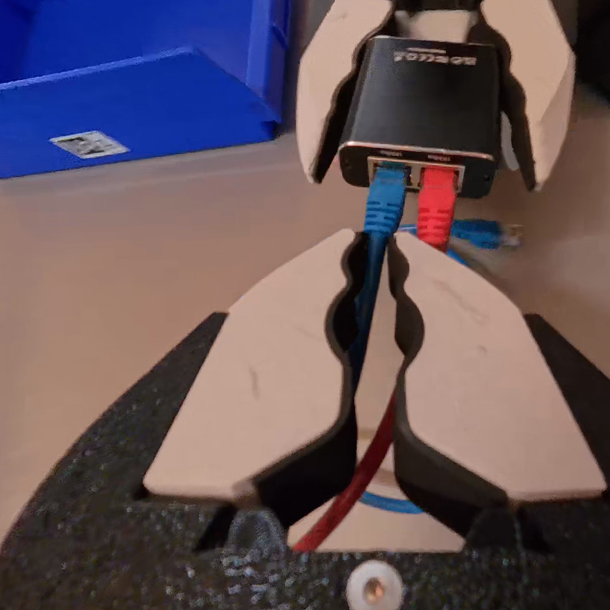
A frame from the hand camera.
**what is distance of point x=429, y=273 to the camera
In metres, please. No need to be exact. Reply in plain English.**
Looks like 0.10 m.

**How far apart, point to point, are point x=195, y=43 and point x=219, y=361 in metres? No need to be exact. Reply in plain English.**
I get 0.38 m.

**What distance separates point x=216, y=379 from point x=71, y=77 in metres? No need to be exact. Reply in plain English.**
Looks like 0.26 m.

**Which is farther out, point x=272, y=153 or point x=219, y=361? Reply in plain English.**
My answer is point x=272, y=153.

